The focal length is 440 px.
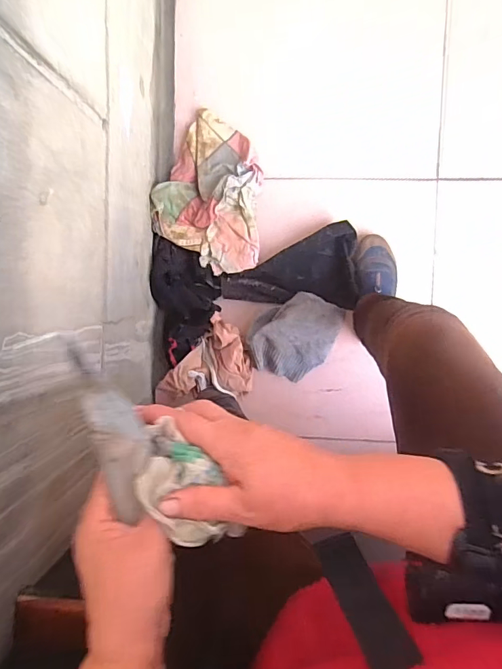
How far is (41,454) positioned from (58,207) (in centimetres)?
33.5

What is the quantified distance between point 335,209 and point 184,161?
0.378 meters

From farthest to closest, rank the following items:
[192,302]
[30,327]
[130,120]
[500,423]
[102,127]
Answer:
1. [192,302]
2. [130,120]
3. [102,127]
4. [30,327]
5. [500,423]

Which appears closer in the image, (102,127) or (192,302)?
(102,127)

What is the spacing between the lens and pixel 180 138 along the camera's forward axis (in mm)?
1055

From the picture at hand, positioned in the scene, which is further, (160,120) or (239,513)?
(160,120)

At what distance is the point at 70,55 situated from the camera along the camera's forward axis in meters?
0.623

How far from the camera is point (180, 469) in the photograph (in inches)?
11.71

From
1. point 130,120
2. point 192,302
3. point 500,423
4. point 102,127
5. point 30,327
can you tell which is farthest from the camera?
point 192,302

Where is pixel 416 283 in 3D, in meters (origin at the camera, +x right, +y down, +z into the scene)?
(0.396, -0.121, 1.047)

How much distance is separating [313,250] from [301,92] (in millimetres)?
413

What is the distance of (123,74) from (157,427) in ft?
2.517

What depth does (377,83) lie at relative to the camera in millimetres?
1059

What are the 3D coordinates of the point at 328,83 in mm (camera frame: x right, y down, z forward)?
(190, -616, 1070)

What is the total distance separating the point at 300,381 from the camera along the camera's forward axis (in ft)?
3.498

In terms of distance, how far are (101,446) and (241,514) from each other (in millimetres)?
102

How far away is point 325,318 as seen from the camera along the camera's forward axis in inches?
40.21

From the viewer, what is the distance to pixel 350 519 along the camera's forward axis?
0.269 metres

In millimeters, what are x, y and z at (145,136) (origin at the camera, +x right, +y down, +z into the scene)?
(-226, -426, 937)

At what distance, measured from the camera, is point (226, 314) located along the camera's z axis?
1065mm

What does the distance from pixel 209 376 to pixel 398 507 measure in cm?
79.7

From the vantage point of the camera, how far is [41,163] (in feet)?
1.842
